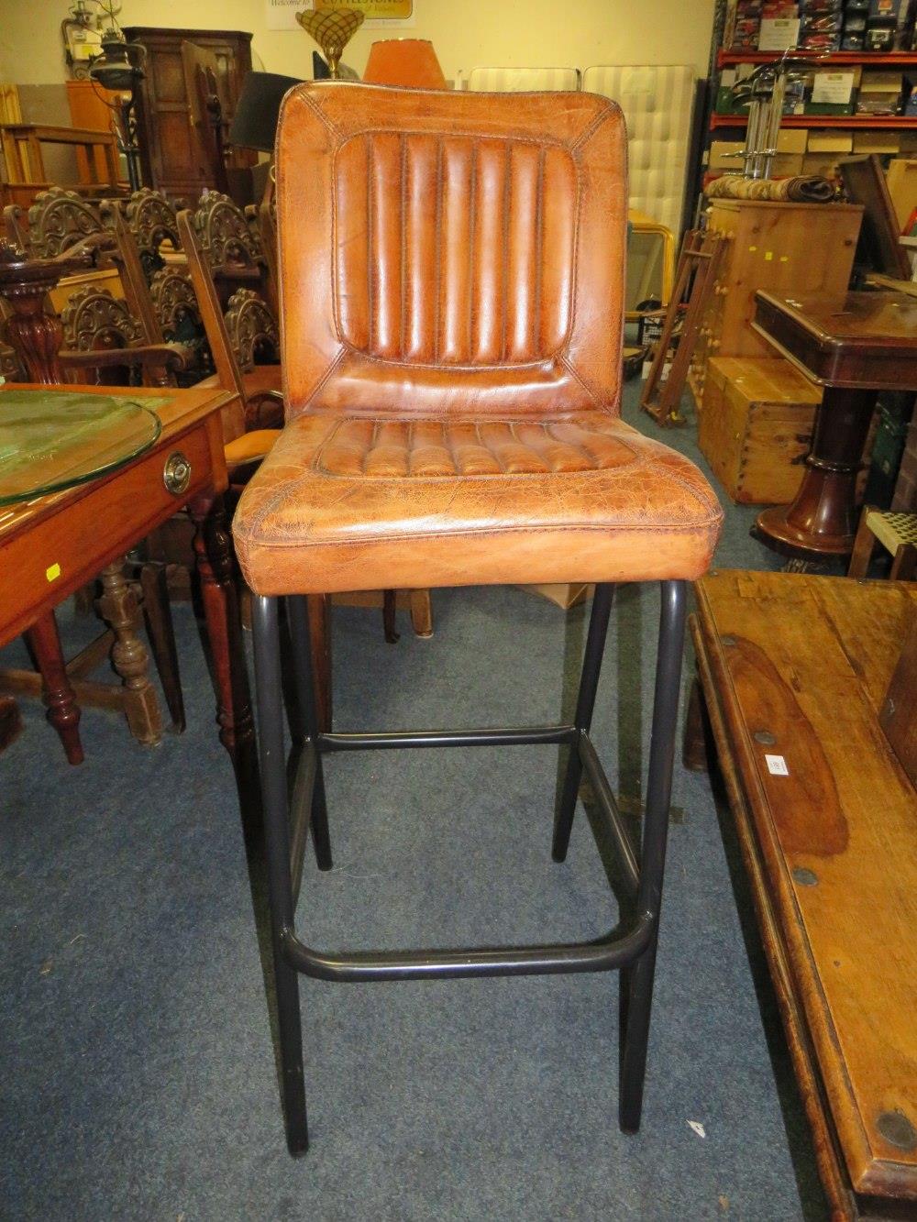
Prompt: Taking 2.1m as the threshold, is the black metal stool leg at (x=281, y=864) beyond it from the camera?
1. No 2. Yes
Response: 1.

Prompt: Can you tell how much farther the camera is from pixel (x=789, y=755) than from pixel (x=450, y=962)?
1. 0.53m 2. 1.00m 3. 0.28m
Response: 3.

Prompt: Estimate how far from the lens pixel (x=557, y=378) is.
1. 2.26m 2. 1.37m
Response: 2.

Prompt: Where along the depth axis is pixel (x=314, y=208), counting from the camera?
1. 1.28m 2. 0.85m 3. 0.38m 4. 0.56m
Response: 1.

